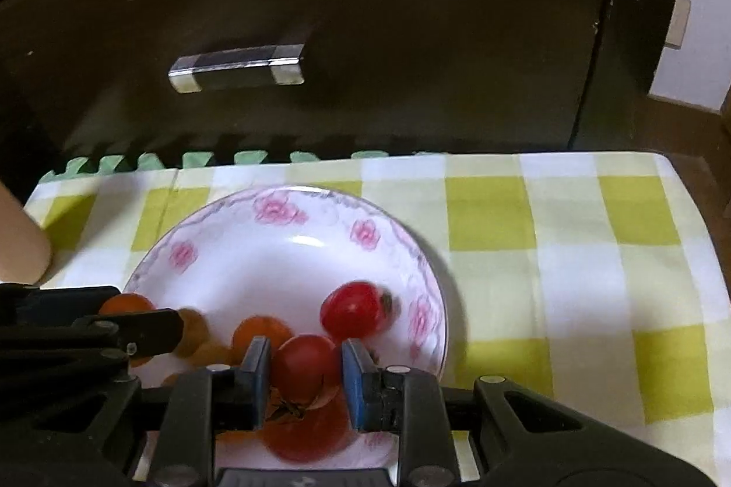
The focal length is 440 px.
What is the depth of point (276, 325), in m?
0.219
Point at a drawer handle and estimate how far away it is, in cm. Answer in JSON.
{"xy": [264, 64], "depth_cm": 24.5}
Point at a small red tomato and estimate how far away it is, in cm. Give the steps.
Pixel: (358, 309)
Opposite edges: (320, 322), (392, 298)
Size in the image = √((392 − 320)² + (322 − 298)²) = 76 px
True size ≈ 3.9 cm
Depth = focal length × true size ÷ size in the image = 440 × 3.9 ÷ 76 = 22.6 cm
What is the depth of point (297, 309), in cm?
24.6
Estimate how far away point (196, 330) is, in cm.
22.9
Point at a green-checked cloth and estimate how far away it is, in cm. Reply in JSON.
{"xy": [585, 278], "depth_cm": 21.8}
